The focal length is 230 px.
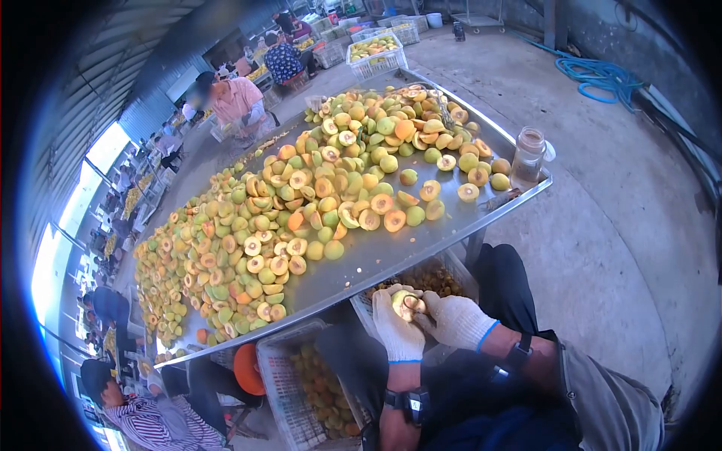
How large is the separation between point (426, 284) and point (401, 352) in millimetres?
550

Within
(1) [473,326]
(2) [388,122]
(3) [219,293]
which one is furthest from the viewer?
(2) [388,122]

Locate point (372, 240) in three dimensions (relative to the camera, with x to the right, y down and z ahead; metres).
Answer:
(-0.029, 0.023, 0.700)

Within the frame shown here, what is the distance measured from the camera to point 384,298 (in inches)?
15.55

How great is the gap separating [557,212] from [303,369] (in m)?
1.490

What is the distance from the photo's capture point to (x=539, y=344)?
0.958 ft

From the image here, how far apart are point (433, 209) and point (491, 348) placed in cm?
41.4

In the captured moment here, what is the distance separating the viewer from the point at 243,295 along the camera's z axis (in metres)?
0.628

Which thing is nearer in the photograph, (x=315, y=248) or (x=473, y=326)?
(x=473, y=326)

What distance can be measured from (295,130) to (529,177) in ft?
4.092

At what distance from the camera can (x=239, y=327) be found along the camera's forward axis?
59.7 centimetres

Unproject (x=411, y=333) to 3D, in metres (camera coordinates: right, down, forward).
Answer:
(0.051, 0.174, 0.372)

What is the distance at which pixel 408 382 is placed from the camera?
0.343 m

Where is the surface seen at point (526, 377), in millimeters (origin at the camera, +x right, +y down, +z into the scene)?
(251, 251, 285)

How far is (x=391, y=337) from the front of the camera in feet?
1.170

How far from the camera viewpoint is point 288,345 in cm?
92.9

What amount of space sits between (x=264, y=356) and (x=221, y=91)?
185.1 cm

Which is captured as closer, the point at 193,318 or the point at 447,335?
the point at 447,335

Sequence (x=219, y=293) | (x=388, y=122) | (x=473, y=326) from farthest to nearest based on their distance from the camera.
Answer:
(x=388, y=122) > (x=219, y=293) > (x=473, y=326)

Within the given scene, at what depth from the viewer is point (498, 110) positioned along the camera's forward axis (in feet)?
4.681

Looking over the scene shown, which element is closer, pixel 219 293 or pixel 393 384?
pixel 393 384

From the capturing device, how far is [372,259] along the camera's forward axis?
0.658m

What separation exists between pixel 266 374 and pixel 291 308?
1.125ft
